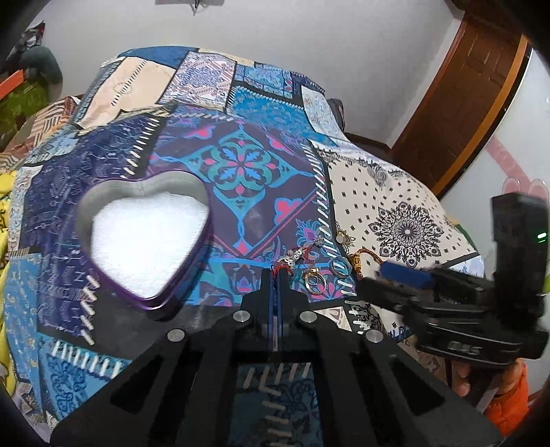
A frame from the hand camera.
[INFO] camera depth of pixel <290, 99> (cm): 55.9
[INFO] camera-to-pixel <387, 138> distance (cm): 189.2
[INFO] which farther pixel <193, 317> or pixel <368, 192>: pixel <368, 192>
[INFO] pixel <193, 317> to pixel <267, 111> straight line (cm): 50.0
[INFO] depth of pixel <267, 111> (cm): 48.2
[INFO] farther from viewpoint pixel <305, 156> vs pixel <282, 280>: pixel <305, 156>
